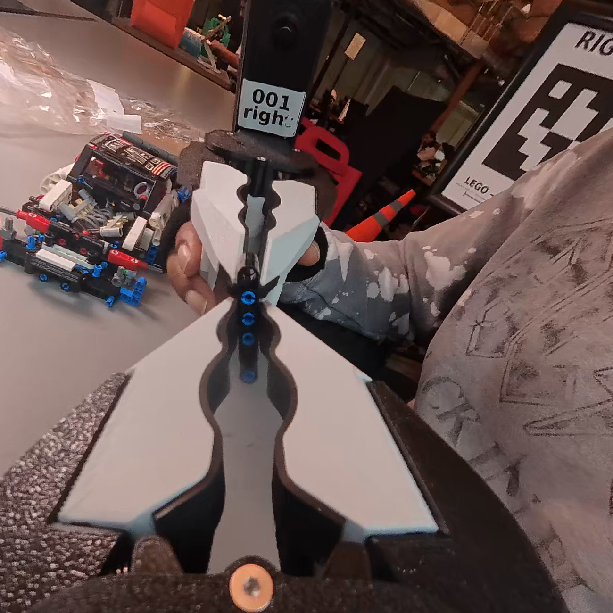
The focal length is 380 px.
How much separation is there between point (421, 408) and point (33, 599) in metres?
0.311

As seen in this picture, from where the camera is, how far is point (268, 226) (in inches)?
6.99

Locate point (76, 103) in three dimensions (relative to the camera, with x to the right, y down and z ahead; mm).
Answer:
(-277, -240, 442)

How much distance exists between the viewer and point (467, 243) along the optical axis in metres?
0.410

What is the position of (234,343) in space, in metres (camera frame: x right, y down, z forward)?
(-0.026, 0.013, 0.129)

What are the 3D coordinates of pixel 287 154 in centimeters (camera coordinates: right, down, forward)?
(-1.5, -9.3, 24.9)

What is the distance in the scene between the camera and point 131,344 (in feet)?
0.841

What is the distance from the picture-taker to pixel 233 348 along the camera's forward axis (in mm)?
127

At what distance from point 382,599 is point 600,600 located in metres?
0.221

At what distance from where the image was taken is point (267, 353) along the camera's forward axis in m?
0.121

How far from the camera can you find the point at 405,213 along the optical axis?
3.440 meters

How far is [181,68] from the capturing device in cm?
139.1

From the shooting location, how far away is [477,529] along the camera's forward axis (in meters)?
0.065

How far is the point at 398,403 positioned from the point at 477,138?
74.5 cm

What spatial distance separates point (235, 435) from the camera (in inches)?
9.63
